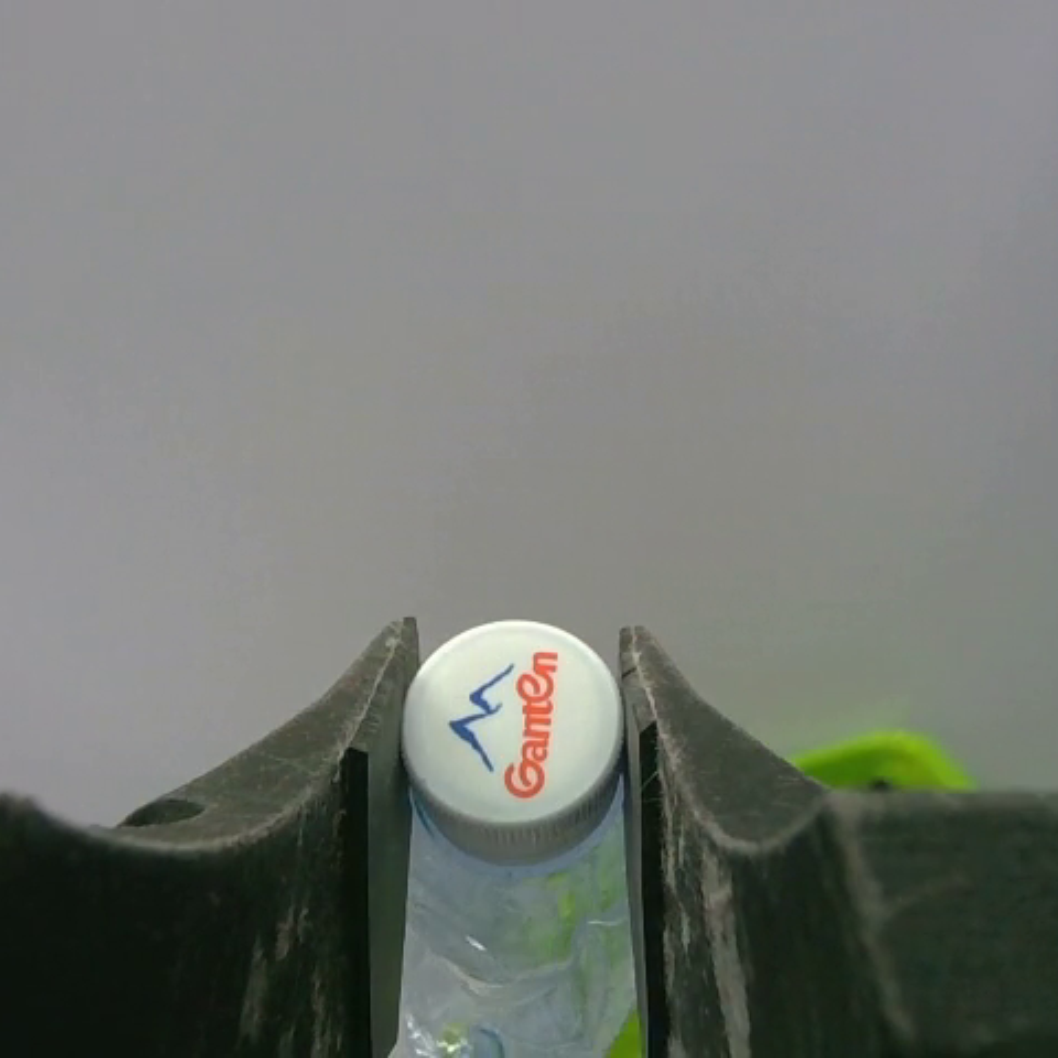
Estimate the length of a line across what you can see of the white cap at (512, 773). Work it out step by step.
True size ≈ 3.4 cm
Opposite edges: (512, 622), (512, 862)
Apparent size = 862 − 622 = 240 px
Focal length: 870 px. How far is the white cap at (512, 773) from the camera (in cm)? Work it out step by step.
Depth = focal length × true size ÷ apparent size = 870 × 3.4 ÷ 240 = 12.3 cm
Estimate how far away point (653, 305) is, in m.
0.611
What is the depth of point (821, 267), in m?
0.588
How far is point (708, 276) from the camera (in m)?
0.601
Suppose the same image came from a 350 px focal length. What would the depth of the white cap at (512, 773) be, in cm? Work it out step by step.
Depth = focal length × true size ÷ apparent size = 350 × 3.4 ÷ 240 = 5.0 cm
